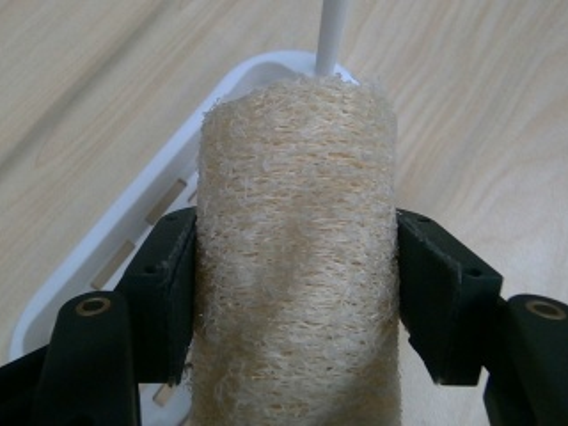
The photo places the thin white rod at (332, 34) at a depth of 13.3 centimetres.
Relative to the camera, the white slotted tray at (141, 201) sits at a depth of 14.3 centimetres.
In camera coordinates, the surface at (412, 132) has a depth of 16.8 centimetres.
